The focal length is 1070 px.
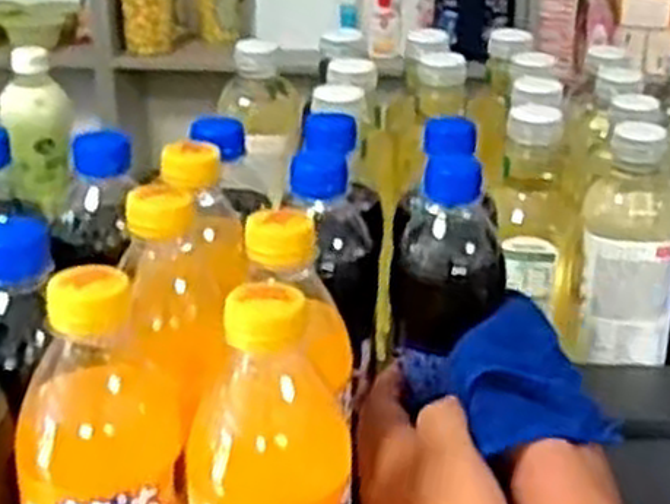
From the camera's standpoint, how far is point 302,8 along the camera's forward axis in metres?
2.033

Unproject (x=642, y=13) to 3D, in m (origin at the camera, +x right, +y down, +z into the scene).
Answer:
(0.547, -0.423, 1.850)

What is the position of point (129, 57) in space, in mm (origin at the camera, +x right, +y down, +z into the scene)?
(-373, -355, 1990)

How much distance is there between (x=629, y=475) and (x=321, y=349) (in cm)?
38.0

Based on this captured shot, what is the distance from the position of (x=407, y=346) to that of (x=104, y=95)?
60.13 inches

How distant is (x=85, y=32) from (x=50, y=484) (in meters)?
1.714

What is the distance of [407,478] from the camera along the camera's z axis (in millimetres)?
475

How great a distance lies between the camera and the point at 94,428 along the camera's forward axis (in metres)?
0.418

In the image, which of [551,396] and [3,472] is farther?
[551,396]

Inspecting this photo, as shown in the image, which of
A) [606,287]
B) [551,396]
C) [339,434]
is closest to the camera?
[339,434]

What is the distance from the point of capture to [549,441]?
1.645ft

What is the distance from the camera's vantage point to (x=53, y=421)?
41.6 centimetres

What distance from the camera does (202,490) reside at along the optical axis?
41.1 cm

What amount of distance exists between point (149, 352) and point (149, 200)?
0.222ft

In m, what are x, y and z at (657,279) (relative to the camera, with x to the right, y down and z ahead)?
(0.233, 0.020, 0.760)

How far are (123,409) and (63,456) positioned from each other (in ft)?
0.088

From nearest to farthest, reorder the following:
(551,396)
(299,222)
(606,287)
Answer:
(299,222), (551,396), (606,287)

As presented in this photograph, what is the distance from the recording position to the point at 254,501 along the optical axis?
0.401 m

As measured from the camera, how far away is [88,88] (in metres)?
1.992

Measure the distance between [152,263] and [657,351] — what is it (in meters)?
0.437

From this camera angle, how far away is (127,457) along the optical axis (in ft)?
1.368

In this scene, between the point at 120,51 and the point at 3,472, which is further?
the point at 120,51

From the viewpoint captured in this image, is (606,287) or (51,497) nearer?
(51,497)
